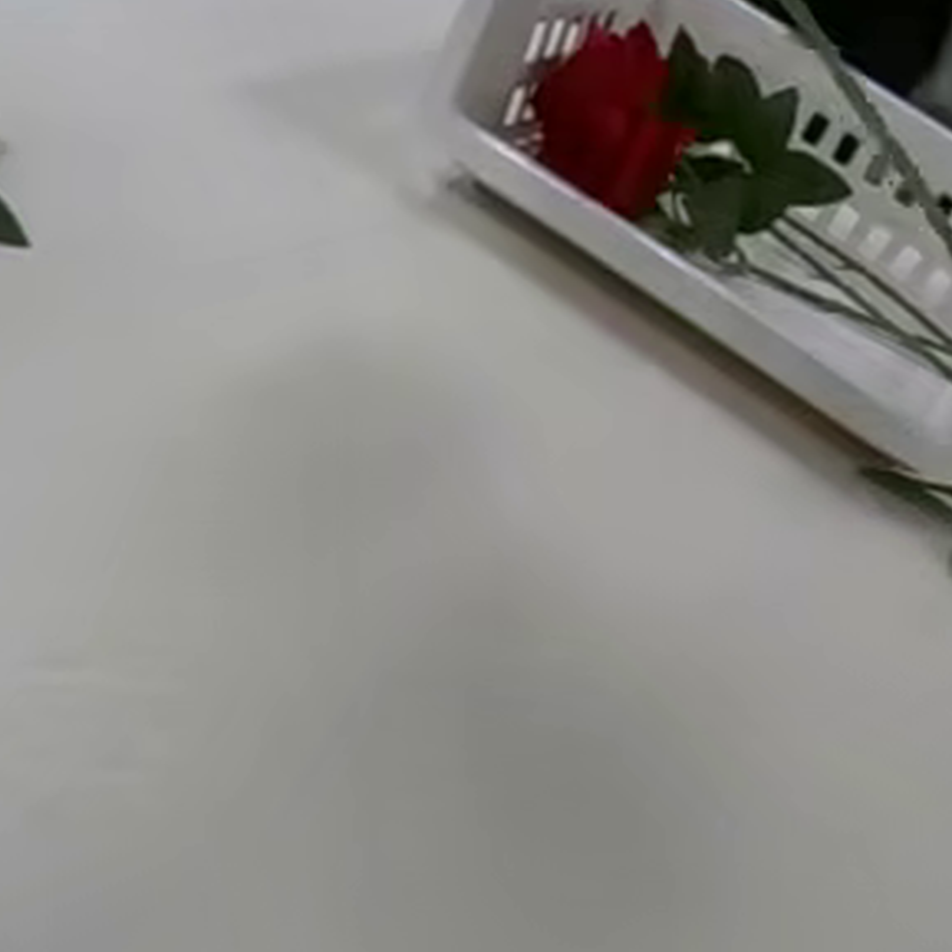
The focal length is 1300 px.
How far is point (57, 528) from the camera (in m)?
0.416
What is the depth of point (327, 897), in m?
0.359
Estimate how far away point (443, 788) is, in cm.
40.6
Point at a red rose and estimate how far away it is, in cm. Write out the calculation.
Pixel: (601, 120)
Edge pixels: (565, 60), (669, 179)
Span in the image = √((669 − 565)² + (179 − 60)²) = 158 px
Real span ≈ 9.1 cm
Depth = focal length × real span / span in the image = 1300 × 9.1 / 158 = 74.9 cm
